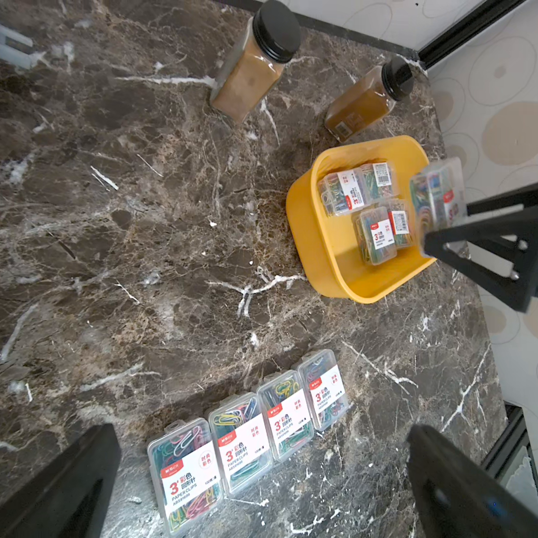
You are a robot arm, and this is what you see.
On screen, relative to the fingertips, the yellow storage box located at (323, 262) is higher.
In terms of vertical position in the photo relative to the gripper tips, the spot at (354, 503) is further down.
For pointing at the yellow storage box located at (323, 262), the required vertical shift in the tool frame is down.
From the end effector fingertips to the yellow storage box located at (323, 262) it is 24.4 centimeters.
